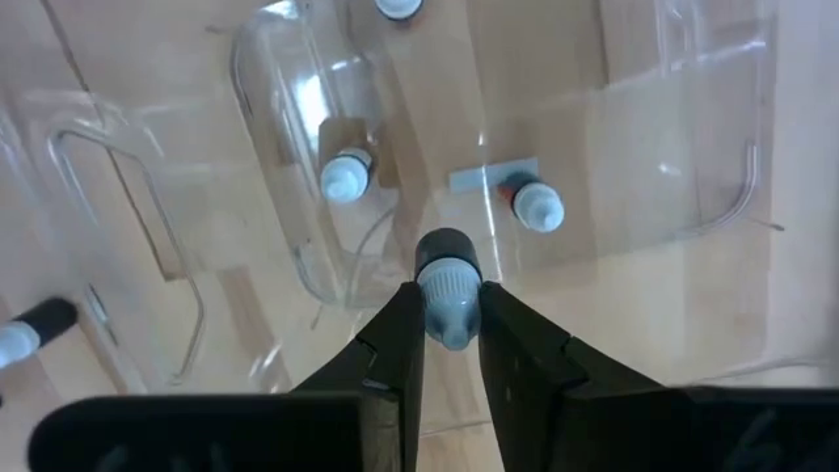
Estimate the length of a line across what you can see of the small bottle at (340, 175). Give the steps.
Actual size ≈ 1.9 cm
Endpoints: (321, 175), (369, 175)
Apparent size = 369 - 321 = 48 px
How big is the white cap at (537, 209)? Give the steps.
Actual size ≈ 1.8 cm
Endpoints: (524, 223), (556, 191)
Apparent size = sqrt((556 - 524)^2 + (223 - 191)^2) = 45 px
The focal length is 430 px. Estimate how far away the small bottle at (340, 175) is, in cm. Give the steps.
Distance from the camera = focal length * actual size / apparent size = 430 * 1.9 / 48 = 17.0 cm
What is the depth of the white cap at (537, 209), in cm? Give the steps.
Distance from the camera = focal length * actual size / apparent size = 430 * 1.8 / 45 = 17.2 cm
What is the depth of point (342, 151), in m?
0.196
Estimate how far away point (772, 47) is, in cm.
18.4
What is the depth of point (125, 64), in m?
0.187
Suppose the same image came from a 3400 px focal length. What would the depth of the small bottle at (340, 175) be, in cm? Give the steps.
Distance from the camera = focal length * actual size / apparent size = 3400 * 1.9 / 48 = 134.6 cm
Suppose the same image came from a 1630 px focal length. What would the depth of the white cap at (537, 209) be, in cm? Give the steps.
Distance from the camera = focal length * actual size / apparent size = 1630 * 1.8 / 45 = 65.2 cm
